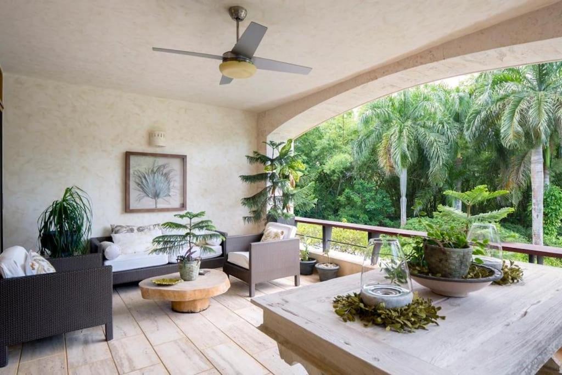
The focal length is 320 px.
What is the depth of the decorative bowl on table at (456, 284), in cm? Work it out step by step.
Edges: (418, 283), (501, 271)
Physical size ≈ 29.2 cm
Size in the image = sqrt((501 - 418)^2 + (283 - 271)^2) = 84 px
Distance from the camera = focal length * physical size / size in the image = 320 * 29.2 / 84 = 111.2 cm
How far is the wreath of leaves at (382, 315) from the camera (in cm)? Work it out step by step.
Edges: (334, 312), (445, 316)
Physical size ≈ 33.1 cm
Size in the image = sqrt((445 - 334)^2 + (316 - 312)^2) = 111 px
Distance from the camera = focal length * physical size / size in the image = 320 * 33.1 / 111 = 95.4 cm
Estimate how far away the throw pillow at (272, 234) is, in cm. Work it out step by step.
Edges: (262, 236), (284, 233)
Physical size ≈ 30.3 cm
Size in the image = sqrt((284 - 262)^2 + (236 - 233)^2) = 22 px
Distance from the camera = focal length * physical size / size in the image = 320 * 30.3 / 22 = 440.7 cm
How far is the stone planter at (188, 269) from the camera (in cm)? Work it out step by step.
Edges: (191, 259), (191, 281)
Physical size ≈ 22.4 cm
Size in the image = 281 - 259 = 22 px
Distance from the camera = focal length * physical size / size in the image = 320 * 22.4 / 22 = 325.8 cm
